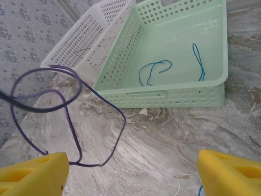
Do you know how far the fingertips are from the green basket near (163, 98)? (Unit: cm)
about 20.3 cm
